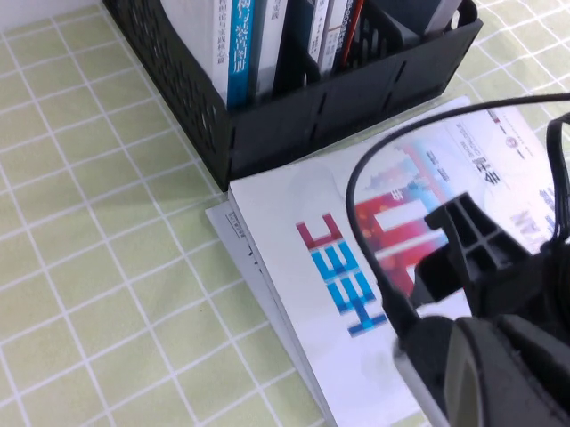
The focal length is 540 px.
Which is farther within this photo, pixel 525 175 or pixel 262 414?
pixel 525 175

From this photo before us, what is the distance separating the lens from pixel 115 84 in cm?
51.9

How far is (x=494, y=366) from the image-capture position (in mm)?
89

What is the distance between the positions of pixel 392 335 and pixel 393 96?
0.715ft

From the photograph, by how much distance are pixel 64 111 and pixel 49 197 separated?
0.092 m

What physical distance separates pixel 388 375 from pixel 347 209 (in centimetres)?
14.1

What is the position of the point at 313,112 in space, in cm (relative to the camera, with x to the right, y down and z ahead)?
(2.1, -8.6, 43.7)

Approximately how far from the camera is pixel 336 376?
0.400 meters

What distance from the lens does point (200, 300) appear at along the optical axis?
0.422 m

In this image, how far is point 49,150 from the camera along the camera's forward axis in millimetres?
474

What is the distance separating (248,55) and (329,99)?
0.241ft

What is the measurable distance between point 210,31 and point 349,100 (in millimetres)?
143

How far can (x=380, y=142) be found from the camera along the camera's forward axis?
0.510m

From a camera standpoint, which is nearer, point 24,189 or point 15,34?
point 24,189

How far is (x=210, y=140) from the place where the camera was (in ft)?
1.473

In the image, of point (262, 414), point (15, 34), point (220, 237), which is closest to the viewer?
point (262, 414)

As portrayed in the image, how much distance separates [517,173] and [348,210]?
17.5 centimetres

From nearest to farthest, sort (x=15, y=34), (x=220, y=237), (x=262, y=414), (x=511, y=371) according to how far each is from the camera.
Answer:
(x=511, y=371)
(x=262, y=414)
(x=220, y=237)
(x=15, y=34)

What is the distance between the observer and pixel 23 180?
1.501ft

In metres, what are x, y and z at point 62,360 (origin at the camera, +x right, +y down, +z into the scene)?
(-0.160, 0.101, 0.389)

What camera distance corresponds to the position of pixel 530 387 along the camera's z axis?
83 millimetres

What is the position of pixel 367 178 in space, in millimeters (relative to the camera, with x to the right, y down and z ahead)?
(72, -37, 487)
